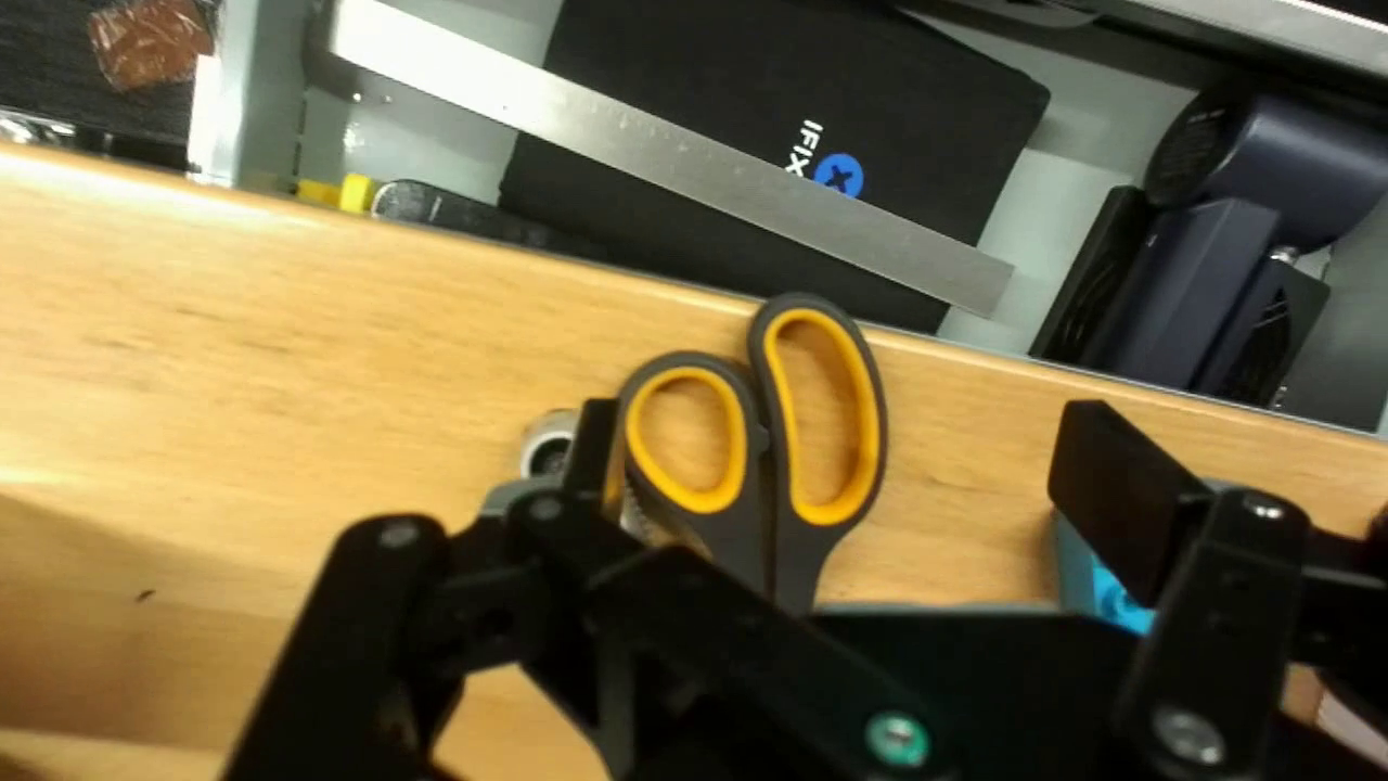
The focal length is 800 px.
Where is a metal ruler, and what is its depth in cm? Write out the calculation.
Position in the image: (383, 39)
Edges: (650, 183), (674, 123)
Span in the image = √((674 - 650)² + (183 - 123)²) = 65 px
Actual span ≈ 2.6 cm
Depth = focal length · actual span / span in the image = 800 · 2.6 / 65 = 32.0 cm
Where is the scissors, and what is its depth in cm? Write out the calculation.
Position in the image: (768, 533)
Edges: (694, 535), (834, 305)
Span in the image = √((834 - 694)² + (535 - 305)²) = 269 px
Actual span ≈ 7.5 cm
Depth = focal length · actual span / span in the image = 800 · 7.5 / 269 = 22.3 cm
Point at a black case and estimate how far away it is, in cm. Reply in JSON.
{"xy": [740, 68], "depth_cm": 35.0}
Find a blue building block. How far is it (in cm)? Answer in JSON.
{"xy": [1096, 598], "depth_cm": 24.8}
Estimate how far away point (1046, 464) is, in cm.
26.3
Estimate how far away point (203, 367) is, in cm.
21.5
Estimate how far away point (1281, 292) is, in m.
0.389
